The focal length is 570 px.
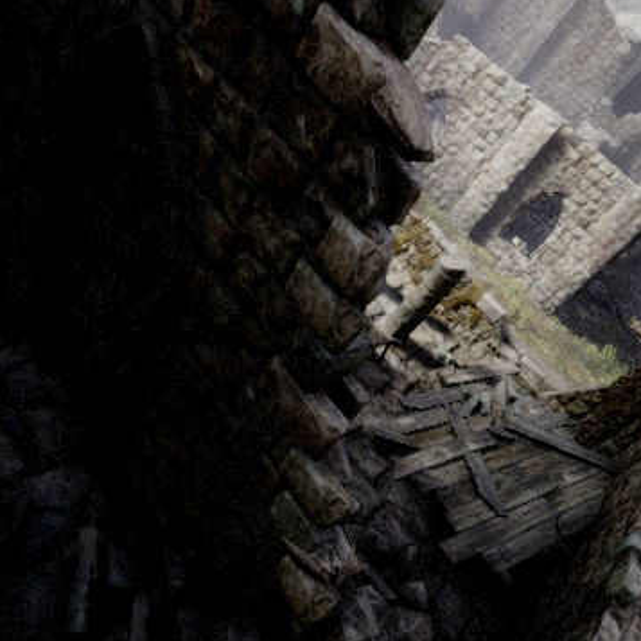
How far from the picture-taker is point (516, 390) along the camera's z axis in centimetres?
1209

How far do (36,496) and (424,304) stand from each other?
7.80 meters

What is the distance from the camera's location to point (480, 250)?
986 inches

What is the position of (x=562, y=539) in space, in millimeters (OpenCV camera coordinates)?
(4007, 3624, 9050)

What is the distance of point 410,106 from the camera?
3764 mm

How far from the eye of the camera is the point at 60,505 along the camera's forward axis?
19.6ft

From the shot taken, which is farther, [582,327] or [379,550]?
[582,327]

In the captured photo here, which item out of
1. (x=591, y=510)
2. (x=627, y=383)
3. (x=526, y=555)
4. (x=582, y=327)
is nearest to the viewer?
(x=526, y=555)

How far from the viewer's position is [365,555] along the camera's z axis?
7360 millimetres

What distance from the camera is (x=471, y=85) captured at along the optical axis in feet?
81.1

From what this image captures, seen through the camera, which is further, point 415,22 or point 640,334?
point 640,334

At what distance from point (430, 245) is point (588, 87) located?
33.1 metres

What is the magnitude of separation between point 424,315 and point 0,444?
7962 mm

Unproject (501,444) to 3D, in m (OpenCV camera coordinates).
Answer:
(3.46, 2.37, 10.58)

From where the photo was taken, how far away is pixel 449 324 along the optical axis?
46.1ft

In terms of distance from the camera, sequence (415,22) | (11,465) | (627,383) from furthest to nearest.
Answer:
(627,383) → (11,465) → (415,22)

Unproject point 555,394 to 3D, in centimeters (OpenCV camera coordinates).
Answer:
(542, 172, 1284)

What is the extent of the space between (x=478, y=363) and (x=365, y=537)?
7.15 meters

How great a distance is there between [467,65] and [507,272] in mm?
8795

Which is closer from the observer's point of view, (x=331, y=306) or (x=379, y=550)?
(x=331, y=306)

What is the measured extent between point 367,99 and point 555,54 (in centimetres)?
4370

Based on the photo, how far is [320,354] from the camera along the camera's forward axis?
4221 mm

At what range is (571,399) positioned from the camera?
1259cm
